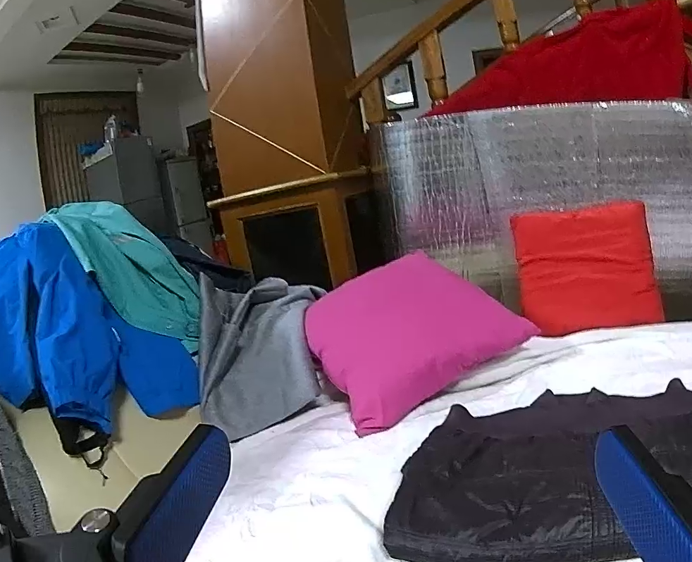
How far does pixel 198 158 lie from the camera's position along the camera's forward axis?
5.182m

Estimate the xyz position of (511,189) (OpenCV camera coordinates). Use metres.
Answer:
(0.476, -0.272, 1.177)

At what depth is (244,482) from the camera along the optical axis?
0.666 meters

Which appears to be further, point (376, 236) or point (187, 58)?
point (187, 58)

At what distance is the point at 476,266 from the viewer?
4.225 feet

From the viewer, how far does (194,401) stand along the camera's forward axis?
0.793 meters

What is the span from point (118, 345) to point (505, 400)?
0.708m

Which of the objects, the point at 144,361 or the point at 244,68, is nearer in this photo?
the point at 144,361

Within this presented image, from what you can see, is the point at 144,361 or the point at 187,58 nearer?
the point at 144,361

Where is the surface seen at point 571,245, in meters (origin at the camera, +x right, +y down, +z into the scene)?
(0.606, -0.103, 1.057)

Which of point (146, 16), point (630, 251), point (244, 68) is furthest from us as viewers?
point (146, 16)

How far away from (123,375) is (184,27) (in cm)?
433.8

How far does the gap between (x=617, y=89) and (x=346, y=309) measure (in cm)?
97.3

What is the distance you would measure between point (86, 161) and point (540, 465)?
195.74 inches

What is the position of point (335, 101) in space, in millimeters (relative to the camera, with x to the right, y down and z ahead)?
(-43, -541, 1225)

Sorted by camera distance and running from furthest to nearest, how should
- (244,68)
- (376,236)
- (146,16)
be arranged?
(146,16) > (376,236) > (244,68)

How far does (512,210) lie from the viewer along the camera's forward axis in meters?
1.193

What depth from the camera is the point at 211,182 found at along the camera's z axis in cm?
520.2

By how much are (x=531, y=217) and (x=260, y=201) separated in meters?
0.788

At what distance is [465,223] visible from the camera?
1.259 m

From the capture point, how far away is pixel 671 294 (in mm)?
1035

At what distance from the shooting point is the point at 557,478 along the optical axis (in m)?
0.427

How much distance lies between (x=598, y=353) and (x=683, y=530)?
876 mm
